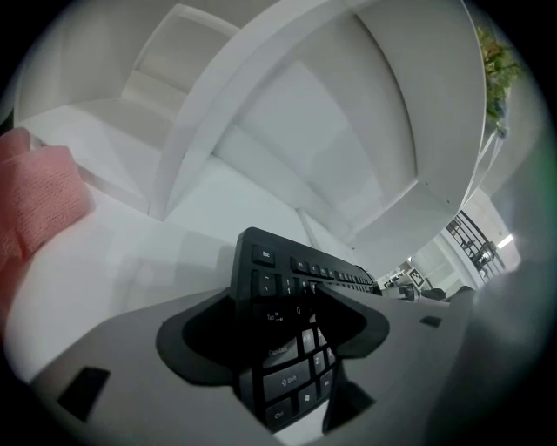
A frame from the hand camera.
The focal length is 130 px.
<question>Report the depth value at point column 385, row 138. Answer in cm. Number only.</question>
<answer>30.0</answer>
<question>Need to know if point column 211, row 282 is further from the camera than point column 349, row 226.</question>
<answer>No.</answer>
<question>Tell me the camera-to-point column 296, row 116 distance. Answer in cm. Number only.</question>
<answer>24.8</answer>
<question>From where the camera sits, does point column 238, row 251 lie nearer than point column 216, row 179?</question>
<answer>Yes.</answer>
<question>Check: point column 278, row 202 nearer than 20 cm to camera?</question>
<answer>No.</answer>
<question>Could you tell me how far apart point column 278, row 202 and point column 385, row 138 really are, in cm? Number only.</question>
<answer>39.5</answer>
